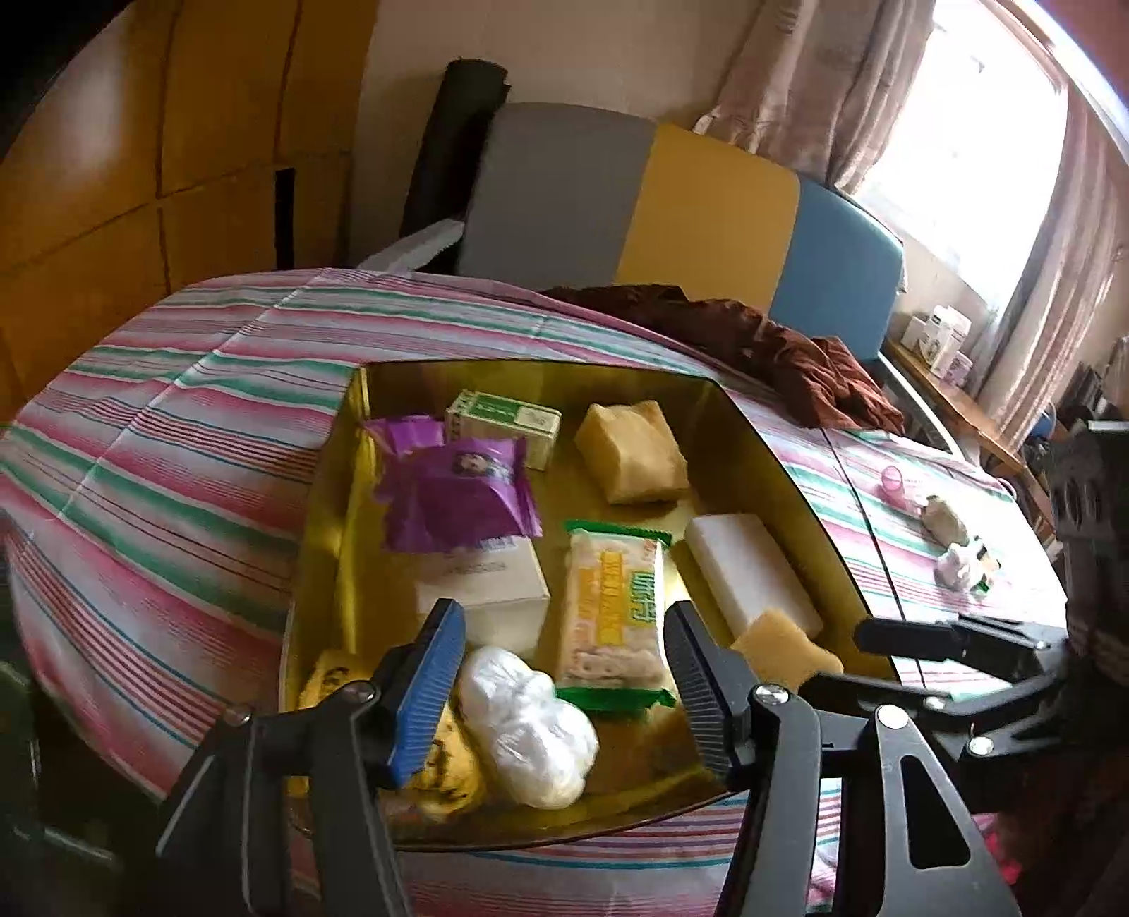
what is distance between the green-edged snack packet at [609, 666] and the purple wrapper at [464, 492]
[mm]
Approximately 96 mm.
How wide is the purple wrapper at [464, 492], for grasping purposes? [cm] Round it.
Approximately 6 cm.
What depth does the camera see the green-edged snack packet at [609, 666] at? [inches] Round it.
Approximately 7 in.
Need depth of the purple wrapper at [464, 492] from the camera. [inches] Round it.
Approximately 6 in.
